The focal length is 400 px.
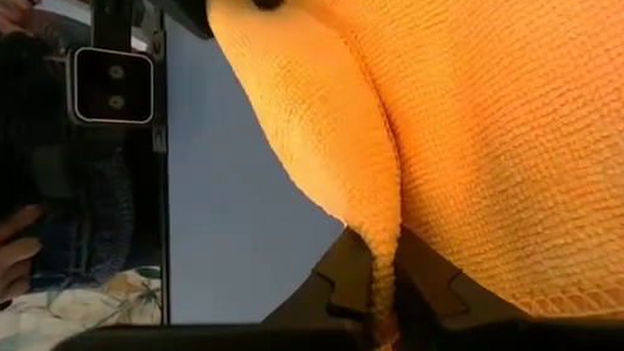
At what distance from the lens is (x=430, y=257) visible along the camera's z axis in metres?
0.08

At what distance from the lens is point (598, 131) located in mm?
78

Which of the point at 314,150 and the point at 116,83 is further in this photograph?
the point at 116,83

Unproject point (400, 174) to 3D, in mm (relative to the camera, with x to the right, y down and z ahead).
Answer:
(24, 0, 108)

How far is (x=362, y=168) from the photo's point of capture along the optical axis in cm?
9.8

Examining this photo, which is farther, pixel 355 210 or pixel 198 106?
pixel 198 106

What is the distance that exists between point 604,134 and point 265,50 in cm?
8.7

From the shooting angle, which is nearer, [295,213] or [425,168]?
[425,168]

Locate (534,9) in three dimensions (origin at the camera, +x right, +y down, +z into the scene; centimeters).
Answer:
(5.0, -3.7, 8.6)

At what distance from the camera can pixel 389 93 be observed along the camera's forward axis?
0.366ft

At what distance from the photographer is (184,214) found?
0.26 metres

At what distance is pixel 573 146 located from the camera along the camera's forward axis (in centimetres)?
8.1

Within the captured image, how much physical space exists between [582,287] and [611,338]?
0.179ft

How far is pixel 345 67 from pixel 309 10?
1.18 inches

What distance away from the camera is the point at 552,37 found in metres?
0.08

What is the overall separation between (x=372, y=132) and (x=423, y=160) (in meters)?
0.01

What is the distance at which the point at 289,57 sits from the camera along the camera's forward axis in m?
0.11
